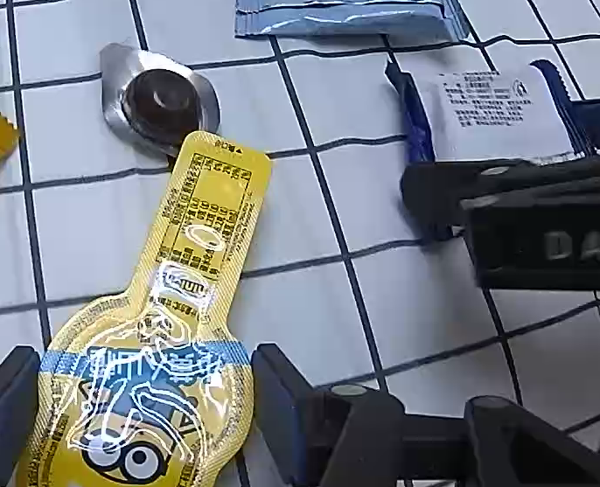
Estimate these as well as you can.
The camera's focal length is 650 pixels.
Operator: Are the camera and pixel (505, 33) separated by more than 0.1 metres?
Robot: Yep.
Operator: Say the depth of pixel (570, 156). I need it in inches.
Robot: Somewhere near 8.9 inches.
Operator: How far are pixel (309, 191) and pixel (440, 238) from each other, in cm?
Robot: The distance is about 4.8 centimetres.
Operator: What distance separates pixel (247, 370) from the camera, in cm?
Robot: Looks like 15.1 centimetres.
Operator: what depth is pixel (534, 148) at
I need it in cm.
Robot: 22.4 centimetres.
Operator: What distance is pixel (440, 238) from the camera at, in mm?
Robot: It's about 219 millimetres away.
